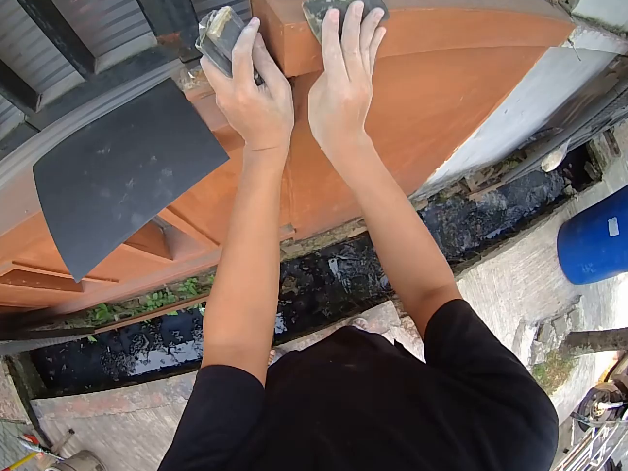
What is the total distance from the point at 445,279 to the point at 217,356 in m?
0.311

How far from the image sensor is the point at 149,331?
1.608 metres

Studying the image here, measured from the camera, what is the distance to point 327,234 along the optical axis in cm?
161.3

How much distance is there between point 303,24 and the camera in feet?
0.764

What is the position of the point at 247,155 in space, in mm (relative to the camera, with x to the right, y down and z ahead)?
(-80, -98, 350)

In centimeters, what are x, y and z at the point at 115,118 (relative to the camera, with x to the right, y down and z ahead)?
(-28.3, -16.8, 33.6)

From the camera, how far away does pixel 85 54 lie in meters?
0.220

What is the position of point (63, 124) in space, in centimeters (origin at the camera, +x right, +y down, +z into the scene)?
(-35.1, -15.7, 29.0)

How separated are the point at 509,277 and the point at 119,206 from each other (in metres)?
1.857

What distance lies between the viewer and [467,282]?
1.494 metres

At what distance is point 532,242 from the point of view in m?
1.455

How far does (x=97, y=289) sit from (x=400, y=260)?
1167 millimetres

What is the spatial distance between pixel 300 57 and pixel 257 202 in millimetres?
171

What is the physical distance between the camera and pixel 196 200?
619 mm

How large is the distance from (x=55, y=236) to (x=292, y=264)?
4.948ft

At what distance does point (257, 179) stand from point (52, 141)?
0.344 metres

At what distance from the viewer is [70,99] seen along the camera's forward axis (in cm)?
24.8

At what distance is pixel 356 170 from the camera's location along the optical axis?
0.356 metres

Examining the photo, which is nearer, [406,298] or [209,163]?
[209,163]
